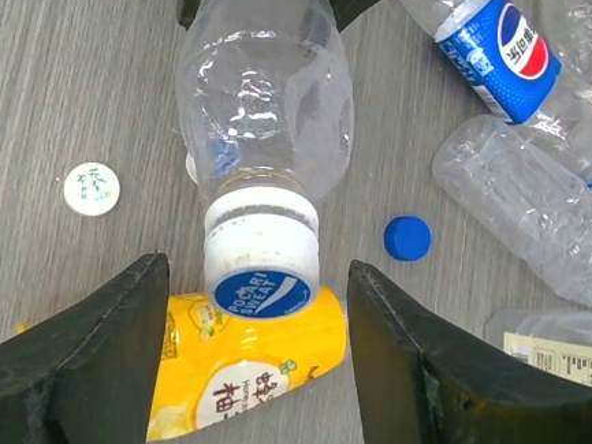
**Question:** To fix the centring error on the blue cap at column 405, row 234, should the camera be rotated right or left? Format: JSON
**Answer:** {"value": "right"}

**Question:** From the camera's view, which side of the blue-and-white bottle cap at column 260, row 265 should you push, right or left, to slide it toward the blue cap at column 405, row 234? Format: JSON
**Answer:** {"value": "left"}

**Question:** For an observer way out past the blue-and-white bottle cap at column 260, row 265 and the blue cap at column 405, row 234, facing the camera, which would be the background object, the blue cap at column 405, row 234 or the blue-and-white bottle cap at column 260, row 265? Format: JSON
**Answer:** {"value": "the blue-and-white bottle cap"}

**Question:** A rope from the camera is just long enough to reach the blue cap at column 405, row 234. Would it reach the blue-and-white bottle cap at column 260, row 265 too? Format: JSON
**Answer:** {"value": "yes"}

